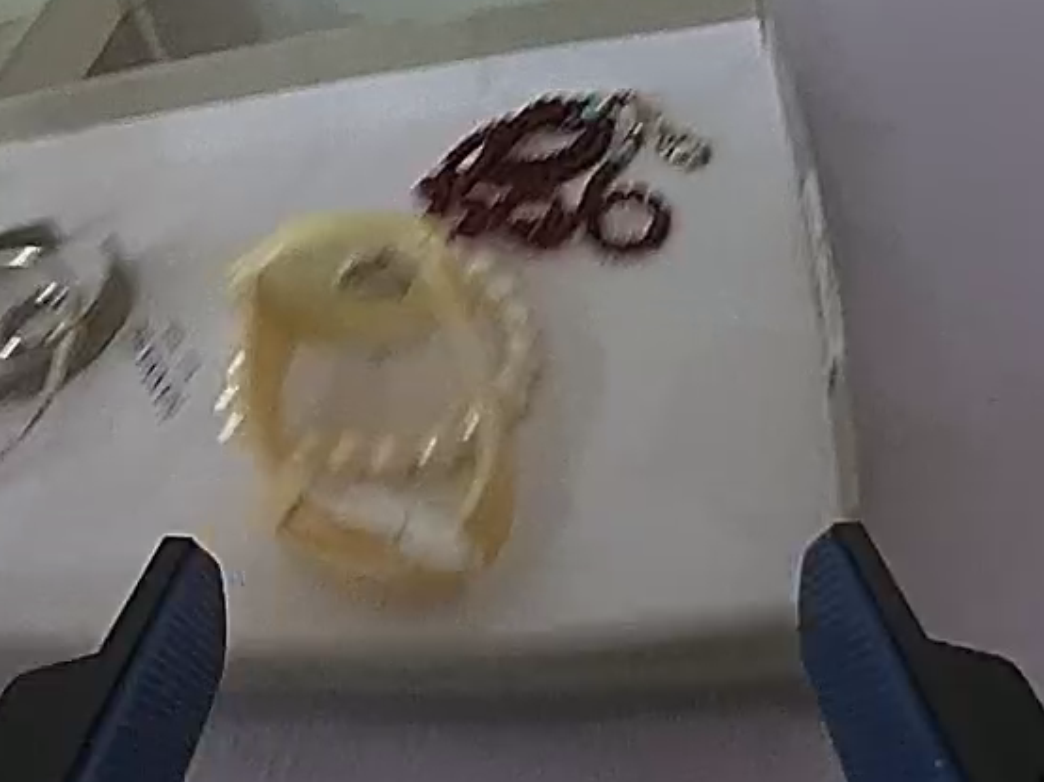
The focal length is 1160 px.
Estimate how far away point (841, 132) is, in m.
0.28
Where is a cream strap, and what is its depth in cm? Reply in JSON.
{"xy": [396, 517], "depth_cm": 19.4}
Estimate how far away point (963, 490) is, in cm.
19.6
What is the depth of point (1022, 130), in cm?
26.4
